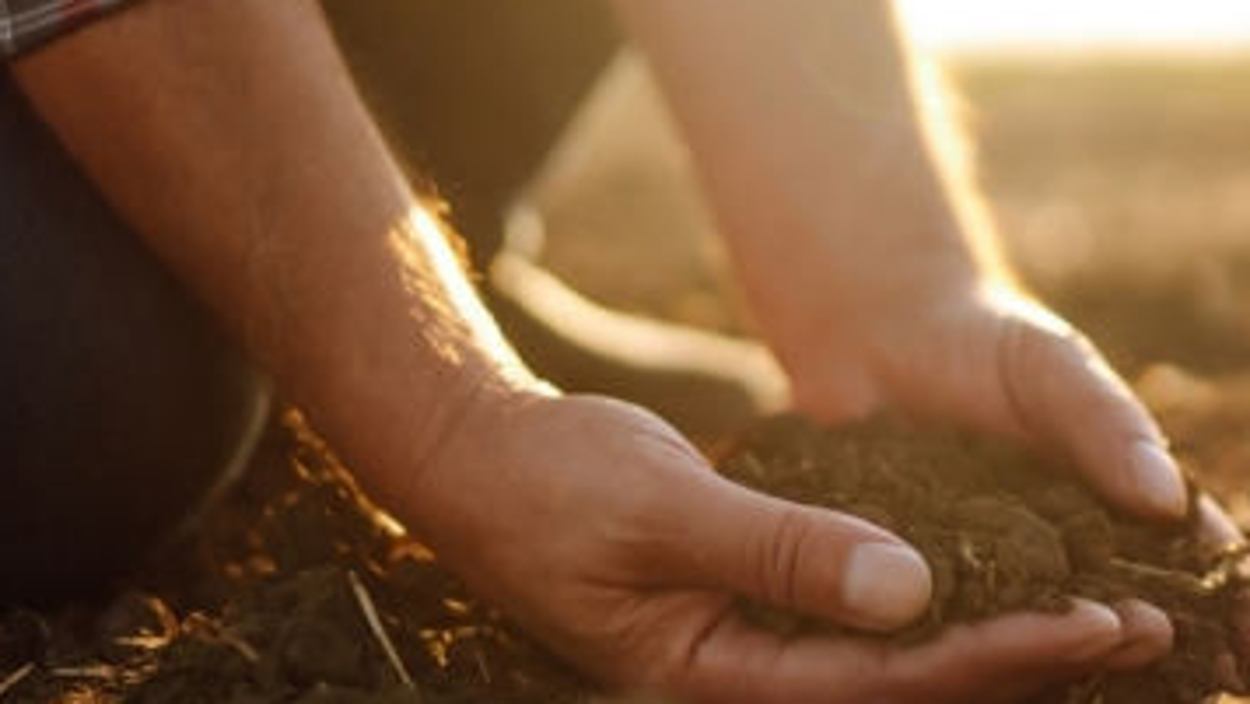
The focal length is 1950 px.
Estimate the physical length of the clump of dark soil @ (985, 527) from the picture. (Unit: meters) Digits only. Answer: 0.131
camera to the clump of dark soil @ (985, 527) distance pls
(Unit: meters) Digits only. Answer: 0.459
